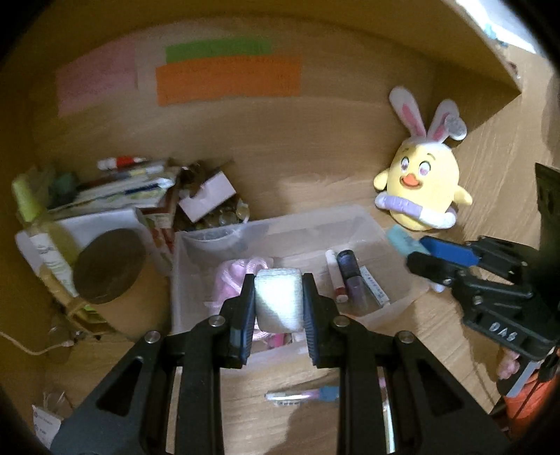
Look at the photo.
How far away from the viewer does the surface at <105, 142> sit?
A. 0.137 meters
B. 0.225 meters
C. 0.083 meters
B.
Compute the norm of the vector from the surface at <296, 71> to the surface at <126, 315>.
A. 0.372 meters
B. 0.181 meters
A.
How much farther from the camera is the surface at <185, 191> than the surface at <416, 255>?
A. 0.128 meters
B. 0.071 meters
A.
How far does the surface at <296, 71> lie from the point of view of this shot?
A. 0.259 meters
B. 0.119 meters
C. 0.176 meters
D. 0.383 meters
A.
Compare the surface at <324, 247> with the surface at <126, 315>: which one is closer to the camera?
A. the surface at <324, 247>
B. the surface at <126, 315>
B.
